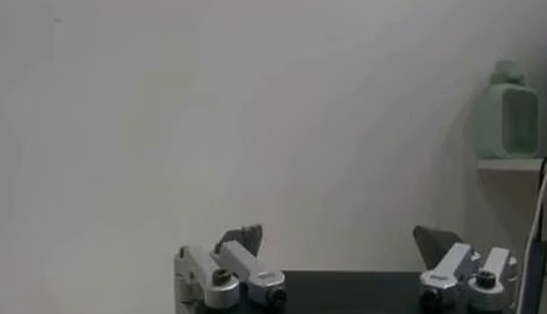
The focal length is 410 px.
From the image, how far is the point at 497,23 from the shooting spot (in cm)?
69.7

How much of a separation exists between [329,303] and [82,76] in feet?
1.951

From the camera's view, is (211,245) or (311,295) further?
(211,245)

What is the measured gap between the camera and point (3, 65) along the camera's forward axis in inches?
24.39

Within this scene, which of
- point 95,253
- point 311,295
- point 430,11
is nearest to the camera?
point 311,295

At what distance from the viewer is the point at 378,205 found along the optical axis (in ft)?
2.193

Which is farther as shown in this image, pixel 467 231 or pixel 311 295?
pixel 467 231

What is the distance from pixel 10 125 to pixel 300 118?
42.0 cm

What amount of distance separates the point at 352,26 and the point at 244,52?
190mm

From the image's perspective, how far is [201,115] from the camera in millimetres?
645

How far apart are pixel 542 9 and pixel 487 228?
1.424ft

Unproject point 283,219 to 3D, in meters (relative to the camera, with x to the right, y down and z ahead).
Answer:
(0.017, 0.100, 0.654)

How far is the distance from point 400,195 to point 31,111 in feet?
1.905

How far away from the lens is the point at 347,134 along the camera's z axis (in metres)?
0.666

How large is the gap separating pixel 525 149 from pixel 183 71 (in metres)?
0.580

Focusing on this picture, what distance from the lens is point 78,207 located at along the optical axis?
627 mm

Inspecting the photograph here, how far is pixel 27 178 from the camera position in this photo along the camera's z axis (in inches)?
24.43

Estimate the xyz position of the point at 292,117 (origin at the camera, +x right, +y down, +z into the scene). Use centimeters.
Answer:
(3.3, -6.5, 65.8)

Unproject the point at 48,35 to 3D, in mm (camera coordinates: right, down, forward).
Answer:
(-328, -178, 625)

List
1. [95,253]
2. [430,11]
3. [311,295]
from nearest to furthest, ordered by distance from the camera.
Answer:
[311,295] → [95,253] → [430,11]

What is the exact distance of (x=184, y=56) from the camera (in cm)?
64.4

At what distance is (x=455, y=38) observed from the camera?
27.08 inches

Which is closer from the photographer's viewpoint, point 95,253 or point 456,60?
point 95,253
